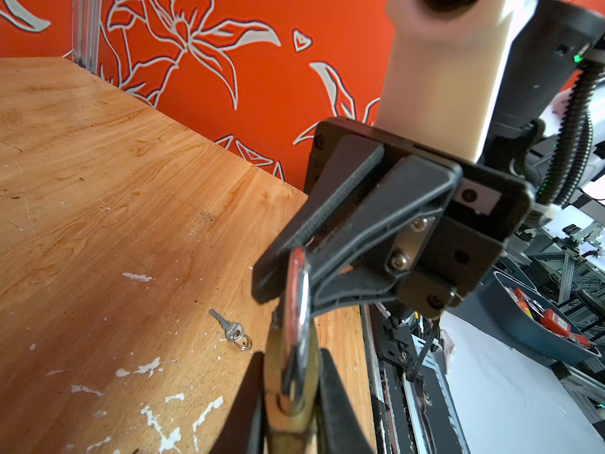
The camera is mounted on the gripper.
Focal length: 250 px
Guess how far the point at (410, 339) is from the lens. 410 millimetres
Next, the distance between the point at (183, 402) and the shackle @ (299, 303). 217 millimetres
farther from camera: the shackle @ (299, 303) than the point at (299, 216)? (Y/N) N
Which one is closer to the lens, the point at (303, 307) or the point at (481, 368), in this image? the point at (303, 307)
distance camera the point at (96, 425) 177 millimetres
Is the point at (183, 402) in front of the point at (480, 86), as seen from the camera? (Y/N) N
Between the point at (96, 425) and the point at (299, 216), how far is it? 216 millimetres
